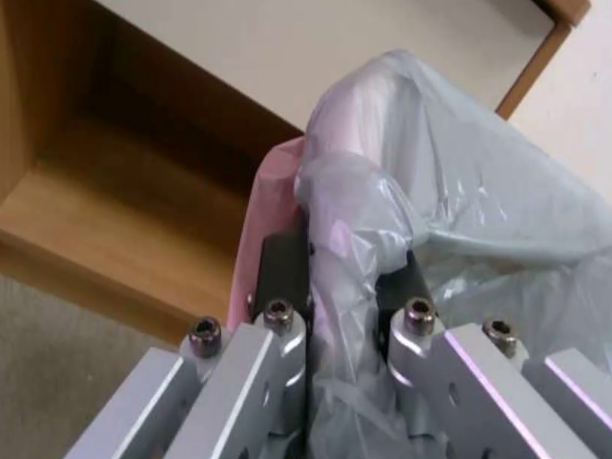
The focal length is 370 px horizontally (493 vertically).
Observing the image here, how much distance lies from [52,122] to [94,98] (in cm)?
10.5

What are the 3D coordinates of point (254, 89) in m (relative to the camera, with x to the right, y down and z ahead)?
(-0.039, -0.079, 0.273)

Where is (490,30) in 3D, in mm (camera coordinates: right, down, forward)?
(129, -105, 257)

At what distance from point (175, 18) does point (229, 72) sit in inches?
1.80

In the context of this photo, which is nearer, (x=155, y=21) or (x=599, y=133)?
(x=155, y=21)

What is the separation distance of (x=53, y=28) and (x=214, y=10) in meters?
0.21

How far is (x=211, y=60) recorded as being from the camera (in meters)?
0.26

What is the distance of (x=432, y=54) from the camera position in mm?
264

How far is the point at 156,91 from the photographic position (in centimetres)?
56.1

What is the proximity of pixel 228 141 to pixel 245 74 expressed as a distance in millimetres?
346

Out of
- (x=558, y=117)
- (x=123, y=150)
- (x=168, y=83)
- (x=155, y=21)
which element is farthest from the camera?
(x=558, y=117)

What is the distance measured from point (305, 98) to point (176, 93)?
13.86 inches

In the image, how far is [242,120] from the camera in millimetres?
581

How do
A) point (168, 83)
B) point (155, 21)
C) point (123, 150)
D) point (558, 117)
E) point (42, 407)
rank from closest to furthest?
point (155, 21), point (42, 407), point (123, 150), point (168, 83), point (558, 117)

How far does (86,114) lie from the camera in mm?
473

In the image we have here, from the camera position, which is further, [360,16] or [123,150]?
[123,150]

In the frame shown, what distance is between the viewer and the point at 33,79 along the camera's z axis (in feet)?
1.09

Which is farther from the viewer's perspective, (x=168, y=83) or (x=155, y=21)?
(x=168, y=83)

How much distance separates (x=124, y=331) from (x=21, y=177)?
0.532ft

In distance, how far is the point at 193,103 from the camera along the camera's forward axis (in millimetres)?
569

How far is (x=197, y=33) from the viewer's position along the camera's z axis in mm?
252

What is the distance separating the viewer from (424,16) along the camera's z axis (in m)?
0.25

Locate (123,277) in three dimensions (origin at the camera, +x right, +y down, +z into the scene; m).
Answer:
(-0.190, 0.037, 0.373)
